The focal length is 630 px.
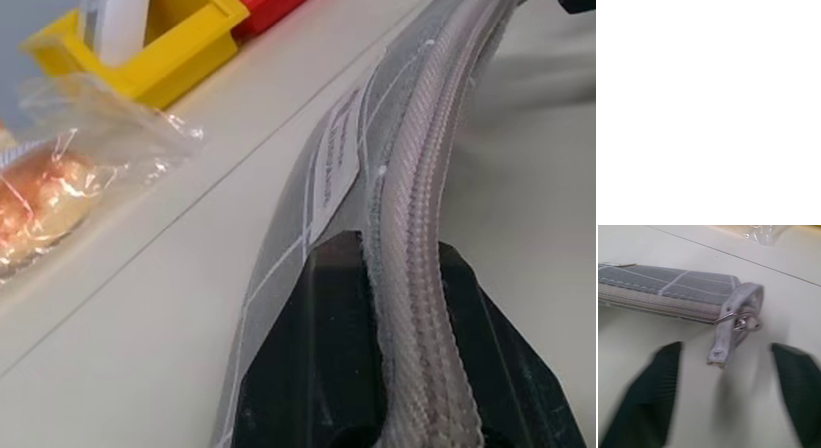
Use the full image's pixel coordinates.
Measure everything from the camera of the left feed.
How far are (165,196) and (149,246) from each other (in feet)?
0.16

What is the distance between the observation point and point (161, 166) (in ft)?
1.18

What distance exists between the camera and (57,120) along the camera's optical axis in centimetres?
37.5

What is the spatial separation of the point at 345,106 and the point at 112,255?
204mm

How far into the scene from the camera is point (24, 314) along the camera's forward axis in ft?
1.00

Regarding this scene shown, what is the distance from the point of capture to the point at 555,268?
0.15 m

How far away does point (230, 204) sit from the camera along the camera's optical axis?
28.9 centimetres

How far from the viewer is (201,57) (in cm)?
44.9

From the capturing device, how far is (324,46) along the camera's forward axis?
401mm

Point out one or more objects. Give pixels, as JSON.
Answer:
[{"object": "woven zipper band", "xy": [418, 297]}]

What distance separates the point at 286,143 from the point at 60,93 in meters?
0.17

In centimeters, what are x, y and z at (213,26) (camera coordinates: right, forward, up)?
(-6.0, 44.2, 14.1)

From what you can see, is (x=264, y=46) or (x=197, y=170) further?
(x=264, y=46)

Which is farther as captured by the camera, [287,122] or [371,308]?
[287,122]

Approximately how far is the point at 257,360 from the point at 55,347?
0.719ft

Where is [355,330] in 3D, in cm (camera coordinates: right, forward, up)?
(0.6, 6.7, -1.1)

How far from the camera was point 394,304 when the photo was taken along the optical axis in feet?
0.22

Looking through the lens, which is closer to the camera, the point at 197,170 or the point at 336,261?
the point at 336,261
